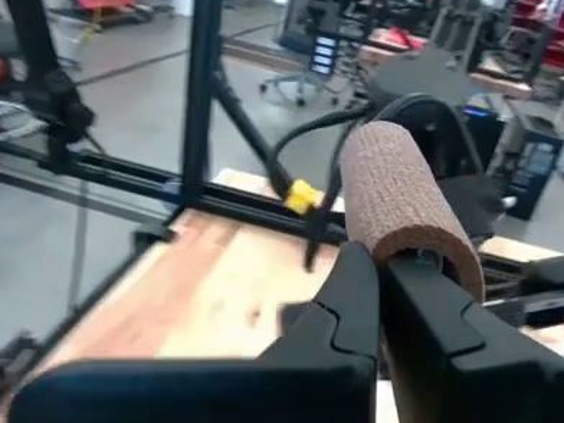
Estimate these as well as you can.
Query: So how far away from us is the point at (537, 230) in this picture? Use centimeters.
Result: roughly 256 centimeters
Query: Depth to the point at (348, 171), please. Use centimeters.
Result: roughly 13 centimeters
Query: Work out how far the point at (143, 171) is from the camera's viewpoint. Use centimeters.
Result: roughly 85 centimeters
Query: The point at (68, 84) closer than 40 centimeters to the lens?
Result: no
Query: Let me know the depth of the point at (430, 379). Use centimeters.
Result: roughly 7 centimeters
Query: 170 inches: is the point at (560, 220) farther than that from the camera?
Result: no
